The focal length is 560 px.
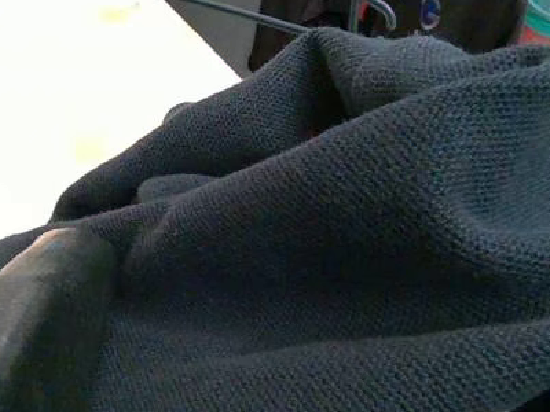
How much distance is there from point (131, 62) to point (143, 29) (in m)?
0.04

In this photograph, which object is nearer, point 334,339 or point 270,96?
point 334,339

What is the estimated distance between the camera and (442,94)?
6.7 centimetres

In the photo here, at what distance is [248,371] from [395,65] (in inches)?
1.86

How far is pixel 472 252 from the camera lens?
64 mm

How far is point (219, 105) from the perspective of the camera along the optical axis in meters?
0.10

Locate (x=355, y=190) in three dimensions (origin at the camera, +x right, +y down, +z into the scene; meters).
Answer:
(0.010, -0.002, 0.068)

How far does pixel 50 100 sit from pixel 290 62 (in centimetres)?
23.6

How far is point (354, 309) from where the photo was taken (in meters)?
0.08

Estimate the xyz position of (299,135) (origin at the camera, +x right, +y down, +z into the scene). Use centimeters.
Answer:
(0.4, -1.3, 10.2)

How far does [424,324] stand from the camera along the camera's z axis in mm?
70

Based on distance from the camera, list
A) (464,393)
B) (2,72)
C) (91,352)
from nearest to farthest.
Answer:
(464,393) → (91,352) → (2,72)

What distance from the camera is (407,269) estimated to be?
0.07 m

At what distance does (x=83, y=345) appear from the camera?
0.08 metres

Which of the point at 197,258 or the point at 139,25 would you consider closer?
the point at 197,258

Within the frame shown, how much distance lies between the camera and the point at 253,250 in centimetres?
8.2

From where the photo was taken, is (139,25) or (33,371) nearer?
(33,371)

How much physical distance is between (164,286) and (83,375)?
0.066ft

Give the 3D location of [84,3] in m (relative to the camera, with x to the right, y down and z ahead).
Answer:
(-0.132, -0.140, 0.383)

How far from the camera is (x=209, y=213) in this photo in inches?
3.30

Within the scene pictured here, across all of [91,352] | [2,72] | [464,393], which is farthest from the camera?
[2,72]

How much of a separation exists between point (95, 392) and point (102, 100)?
9.55 inches

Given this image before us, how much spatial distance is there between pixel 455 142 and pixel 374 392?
0.099 feet
